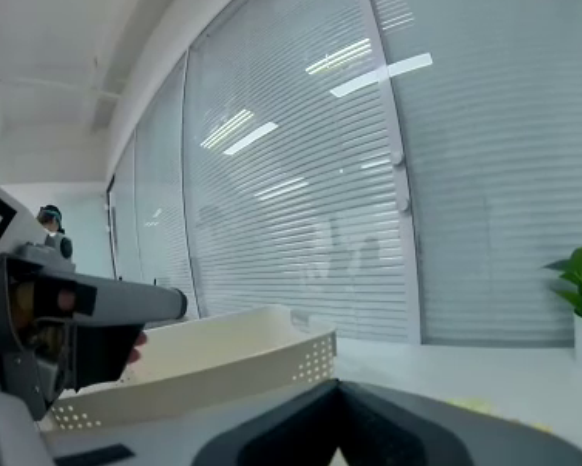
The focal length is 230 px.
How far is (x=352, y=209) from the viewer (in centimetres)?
58.0

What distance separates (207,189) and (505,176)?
1.068m

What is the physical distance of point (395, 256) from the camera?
501mm

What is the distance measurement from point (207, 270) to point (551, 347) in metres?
1.252

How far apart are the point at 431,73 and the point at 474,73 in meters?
0.099

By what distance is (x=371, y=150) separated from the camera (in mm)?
543

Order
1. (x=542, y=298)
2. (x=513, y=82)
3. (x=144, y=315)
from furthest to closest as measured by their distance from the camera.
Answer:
1. (x=513, y=82)
2. (x=542, y=298)
3. (x=144, y=315)

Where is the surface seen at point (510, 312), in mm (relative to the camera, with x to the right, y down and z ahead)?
(445, 153, 325)

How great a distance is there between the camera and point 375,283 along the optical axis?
537mm

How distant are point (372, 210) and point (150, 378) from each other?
590 mm

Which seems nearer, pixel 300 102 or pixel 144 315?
pixel 144 315

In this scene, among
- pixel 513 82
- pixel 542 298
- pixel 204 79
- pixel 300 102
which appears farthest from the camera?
pixel 204 79

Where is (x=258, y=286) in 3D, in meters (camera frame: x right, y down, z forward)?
(-0.121, 0.190, 0.845)

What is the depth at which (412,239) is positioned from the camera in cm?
46.3

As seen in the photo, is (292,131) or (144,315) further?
(292,131)

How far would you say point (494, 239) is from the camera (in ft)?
1.171

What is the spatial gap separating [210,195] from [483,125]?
100.0 centimetres

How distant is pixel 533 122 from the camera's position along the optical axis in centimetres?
29.6

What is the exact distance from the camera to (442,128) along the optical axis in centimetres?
42.8

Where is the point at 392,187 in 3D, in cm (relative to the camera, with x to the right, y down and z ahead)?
(23.0, -11.2, 50.6)

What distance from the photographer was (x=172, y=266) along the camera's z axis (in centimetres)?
140.3

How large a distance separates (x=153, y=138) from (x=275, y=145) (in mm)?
1343

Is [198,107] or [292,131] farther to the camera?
[198,107]
